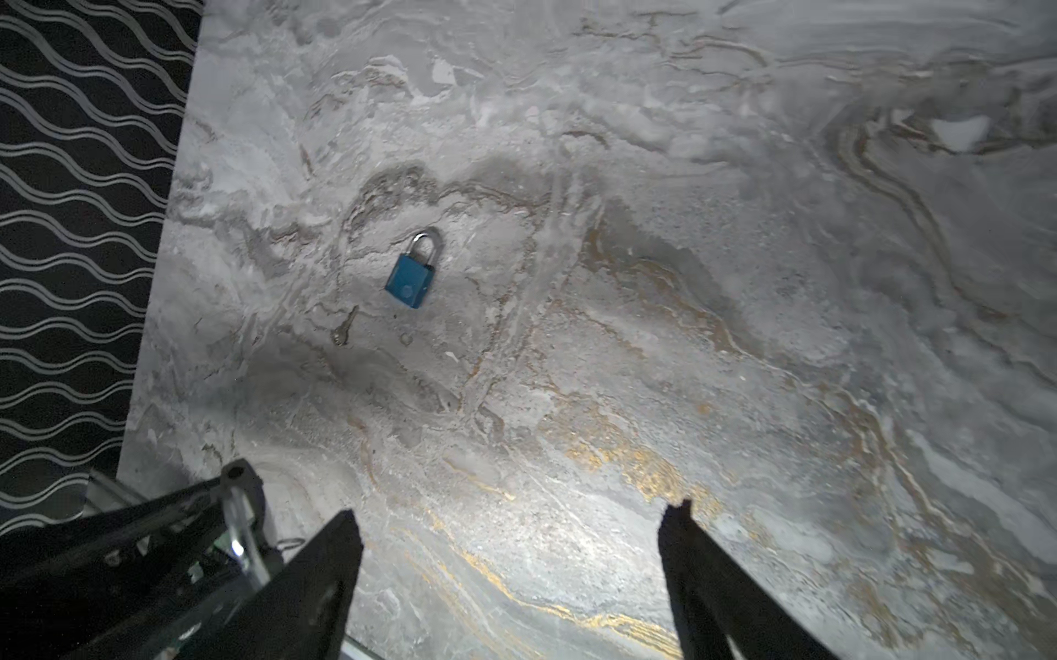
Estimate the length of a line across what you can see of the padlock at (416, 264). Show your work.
Physical size ≈ 6.7 cm
Endpoints: (400, 300), (434, 228)
Apparent size = √((434 - 400)² + (300 - 228)²) = 80 px
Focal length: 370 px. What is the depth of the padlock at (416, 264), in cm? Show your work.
Distance = focal length × physical size / apparent size = 370 × 6.7 / 80 = 31.0 cm
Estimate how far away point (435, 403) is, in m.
0.310
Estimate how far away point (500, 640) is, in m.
0.266
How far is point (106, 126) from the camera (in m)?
0.518
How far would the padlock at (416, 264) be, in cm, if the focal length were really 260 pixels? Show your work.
Distance = focal length × physical size / apparent size = 260 × 6.7 / 80 = 21.8 cm
